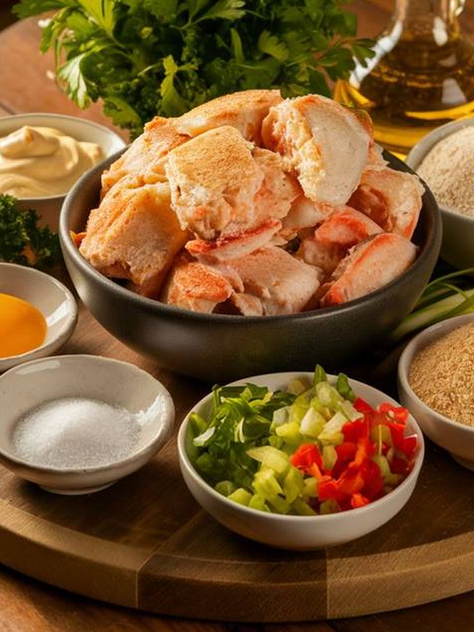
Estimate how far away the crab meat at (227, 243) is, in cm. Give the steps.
Endpoints: (185, 250), (282, 227)
Real size ≈ 4.5 cm
Apparent size = √((282 - 185)² + (250 - 227)²) = 100 px
Focal length ≈ 2010 px
Distance from the camera = focal length · real size / apparent size = 2010 · 4.5 / 100 = 90.5 cm
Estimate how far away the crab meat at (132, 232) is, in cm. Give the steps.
Endpoints: (163, 183), (109, 278)
Real size ≈ 5.0 cm
Apparent size = √((163 - 109)² + (278 - 183)²) = 109 px
Distance from the camera = focal length · real size / apparent size = 2010 · 5.0 / 109 = 92.2 cm
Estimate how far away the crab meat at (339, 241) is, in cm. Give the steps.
Endpoints: (306, 263), (365, 215)
Real size ≈ 3.5 cm
Apparent size = √((365 - 306)² + (263 - 215)²) = 76 px
Distance from the camera = focal length · real size / apparent size = 2010 · 3.5 / 76 = 92.6 cm
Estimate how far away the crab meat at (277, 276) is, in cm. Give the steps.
Endpoints: (235, 272), (320, 272)
Real size ≈ 3.9 cm
Apparent size = 320 - 235 = 85 px
Distance from the camera = focal length · real size / apparent size = 2010 · 3.9 / 85 = 92.2 cm
